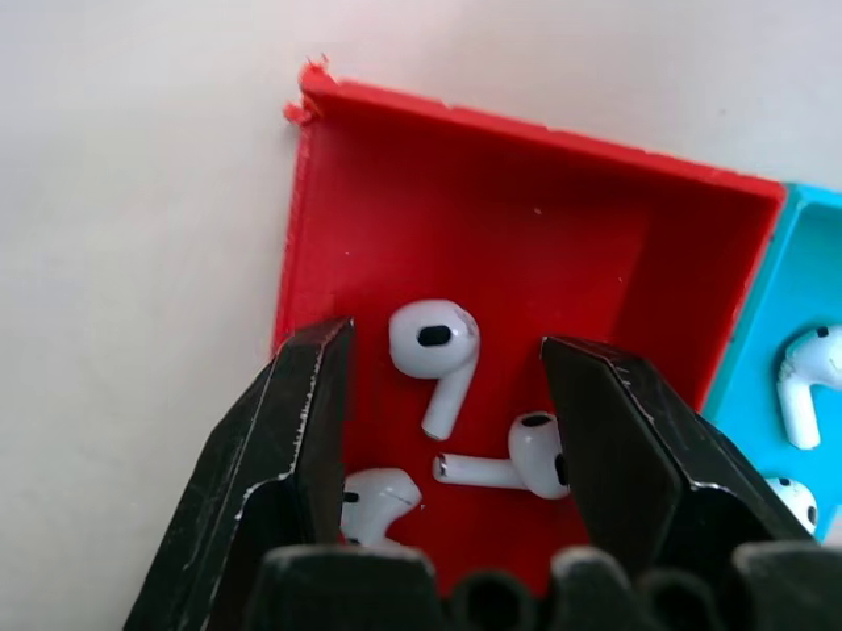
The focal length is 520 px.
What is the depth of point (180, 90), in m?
0.093
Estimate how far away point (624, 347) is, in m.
0.106
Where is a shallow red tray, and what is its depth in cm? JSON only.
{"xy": [550, 230], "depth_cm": 10.3}
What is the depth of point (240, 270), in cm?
10.2
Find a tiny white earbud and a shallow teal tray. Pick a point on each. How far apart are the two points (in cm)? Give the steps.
Tiny white earbud: at (434, 335), depth ≈ 9.5 cm
Shallow teal tray: at (796, 292), depth ≈ 11.3 cm
Offset in the image plane ≈ 8.1 cm
Depth offset = 11.3 - 9.5 = 1.8 cm
Distance = √(offset in the image plane² + depth offset²) = √(8.1² + 1.8²) = 8.3 cm
